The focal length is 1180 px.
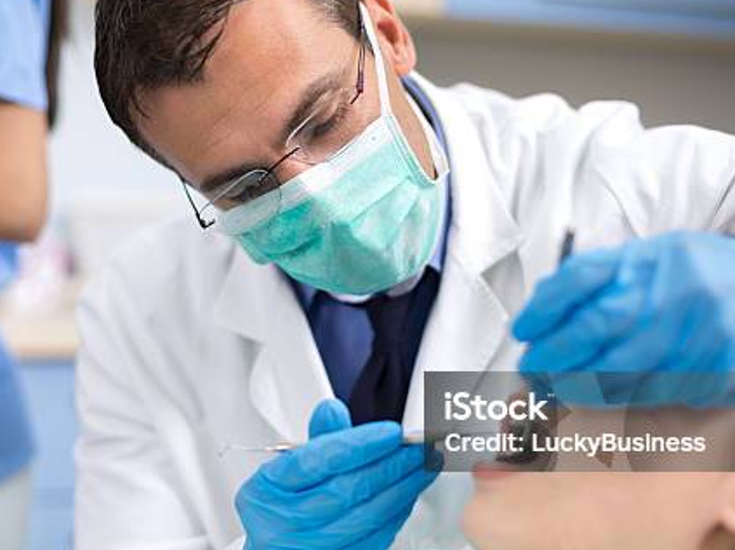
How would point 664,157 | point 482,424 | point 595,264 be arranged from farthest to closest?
1. point 664,157
2. point 482,424
3. point 595,264

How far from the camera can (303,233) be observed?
1185 mm

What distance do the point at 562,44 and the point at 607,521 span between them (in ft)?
8.28

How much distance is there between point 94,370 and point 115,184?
1.68m

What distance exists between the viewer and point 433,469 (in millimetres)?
1044

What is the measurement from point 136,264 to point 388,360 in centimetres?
36

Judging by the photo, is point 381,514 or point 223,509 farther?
point 223,509

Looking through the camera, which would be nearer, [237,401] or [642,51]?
[237,401]

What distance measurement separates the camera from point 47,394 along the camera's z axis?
2.60 meters

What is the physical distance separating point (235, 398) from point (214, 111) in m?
0.39

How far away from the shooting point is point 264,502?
42.8 inches

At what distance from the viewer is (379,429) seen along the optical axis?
1035mm

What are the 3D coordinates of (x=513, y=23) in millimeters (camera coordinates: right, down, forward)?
(371, -641, 3034)

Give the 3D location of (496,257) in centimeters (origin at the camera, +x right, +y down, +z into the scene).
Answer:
(14, -2, 132)

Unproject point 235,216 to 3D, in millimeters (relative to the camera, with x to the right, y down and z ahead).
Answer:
(-136, -61, 1209)

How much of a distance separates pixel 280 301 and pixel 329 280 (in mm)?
154

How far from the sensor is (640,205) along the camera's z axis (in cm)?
124

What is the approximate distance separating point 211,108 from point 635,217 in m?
0.45

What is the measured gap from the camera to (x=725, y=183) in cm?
120

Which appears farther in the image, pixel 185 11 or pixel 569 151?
pixel 569 151

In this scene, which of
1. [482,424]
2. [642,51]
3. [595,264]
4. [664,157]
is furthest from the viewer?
[642,51]

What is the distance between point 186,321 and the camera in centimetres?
143

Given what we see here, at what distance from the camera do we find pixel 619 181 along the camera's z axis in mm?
1258
